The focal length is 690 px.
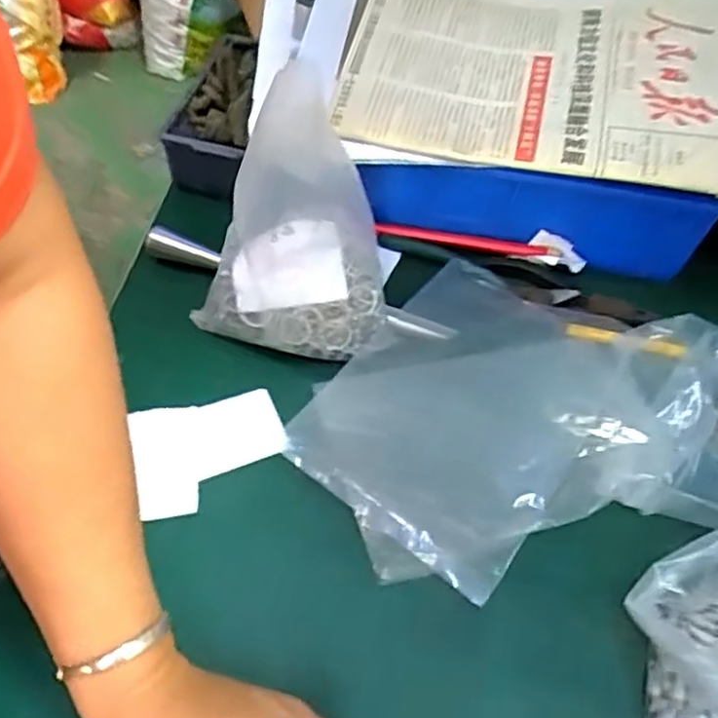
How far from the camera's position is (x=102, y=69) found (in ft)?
6.72

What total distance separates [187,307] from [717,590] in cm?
37.5

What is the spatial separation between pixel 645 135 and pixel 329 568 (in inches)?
12.89

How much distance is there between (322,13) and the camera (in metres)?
0.63

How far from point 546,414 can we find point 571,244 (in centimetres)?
14.4

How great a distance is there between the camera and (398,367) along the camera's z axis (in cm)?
45.3

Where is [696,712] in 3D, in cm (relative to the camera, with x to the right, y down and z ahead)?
(17.1, 17.9, 34.9)

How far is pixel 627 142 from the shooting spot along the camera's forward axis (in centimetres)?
44.9

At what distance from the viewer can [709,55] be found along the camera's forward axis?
0.47 meters

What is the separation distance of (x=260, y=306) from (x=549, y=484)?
207 mm

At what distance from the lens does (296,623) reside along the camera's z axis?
0.36 m

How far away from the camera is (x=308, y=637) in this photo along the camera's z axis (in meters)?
0.36

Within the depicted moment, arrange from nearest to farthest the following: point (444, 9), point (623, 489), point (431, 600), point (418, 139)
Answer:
point (431, 600) → point (623, 489) → point (418, 139) → point (444, 9)

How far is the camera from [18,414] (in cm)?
24.7

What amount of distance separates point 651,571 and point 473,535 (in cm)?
9.4

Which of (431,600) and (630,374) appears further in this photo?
(630,374)

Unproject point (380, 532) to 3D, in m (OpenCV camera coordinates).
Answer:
(0.012, 0.097, 0.381)

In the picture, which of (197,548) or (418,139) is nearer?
(197,548)

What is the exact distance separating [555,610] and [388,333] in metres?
0.20

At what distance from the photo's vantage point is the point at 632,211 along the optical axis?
46.7 centimetres

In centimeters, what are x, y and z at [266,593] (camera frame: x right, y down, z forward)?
(-5.1, 13.0, 37.2)

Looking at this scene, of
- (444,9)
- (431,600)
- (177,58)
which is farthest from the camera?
(177,58)

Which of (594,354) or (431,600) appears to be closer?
(431,600)
